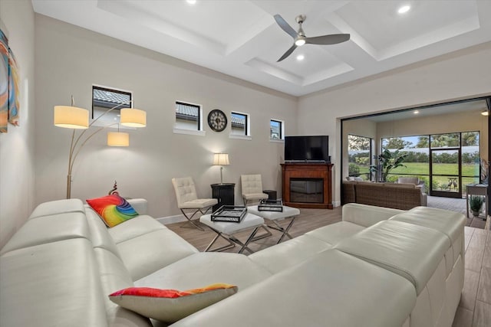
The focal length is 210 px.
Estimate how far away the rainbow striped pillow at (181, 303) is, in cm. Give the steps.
Endpoints: (108, 296), (237, 291)
Real size ≈ 40.0 cm
Size in the image = sqrt((237 - 108)^2 + (296 - 291)^2) = 129 px
Depth = focal length * real size / size in the image = 210 * 40.0 / 129 = 65.1 cm
